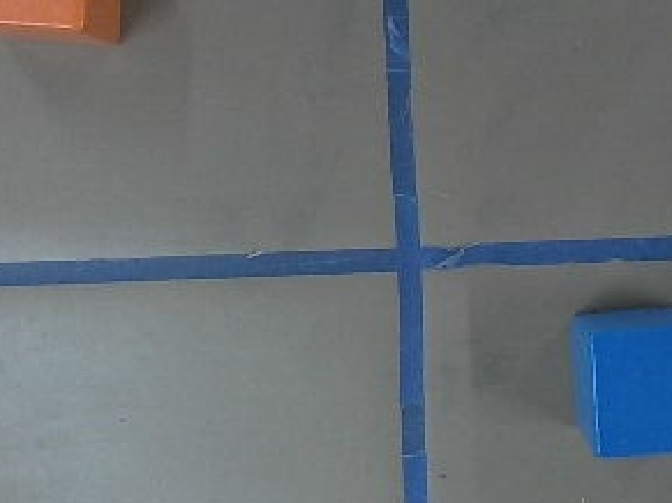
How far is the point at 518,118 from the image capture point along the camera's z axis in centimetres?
43.7

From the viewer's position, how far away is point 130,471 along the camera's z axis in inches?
18.16

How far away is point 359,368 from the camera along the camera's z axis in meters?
0.450

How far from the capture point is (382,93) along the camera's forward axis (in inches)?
17.36

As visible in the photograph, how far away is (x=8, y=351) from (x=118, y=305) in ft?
0.169

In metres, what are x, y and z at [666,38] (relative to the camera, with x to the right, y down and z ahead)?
(0.133, -0.086, 0.430)

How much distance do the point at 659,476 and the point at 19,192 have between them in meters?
0.293

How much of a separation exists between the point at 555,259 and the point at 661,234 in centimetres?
4.5

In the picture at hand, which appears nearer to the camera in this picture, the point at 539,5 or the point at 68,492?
the point at 539,5

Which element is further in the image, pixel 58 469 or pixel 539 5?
pixel 58 469

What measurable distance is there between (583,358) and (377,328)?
0.087 meters

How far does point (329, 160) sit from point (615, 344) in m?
0.139

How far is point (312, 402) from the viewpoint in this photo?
45.3 cm

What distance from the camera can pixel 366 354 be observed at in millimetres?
450

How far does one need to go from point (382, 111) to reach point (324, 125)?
0.079 feet

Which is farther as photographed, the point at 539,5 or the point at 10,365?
the point at 10,365

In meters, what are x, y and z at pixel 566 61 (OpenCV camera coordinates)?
(0.093, -0.077, 0.434)

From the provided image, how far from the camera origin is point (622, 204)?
0.437 m

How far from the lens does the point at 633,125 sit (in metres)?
0.434

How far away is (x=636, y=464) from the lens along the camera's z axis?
44.4 centimetres

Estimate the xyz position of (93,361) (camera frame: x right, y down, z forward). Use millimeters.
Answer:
(-102, 46, 459)
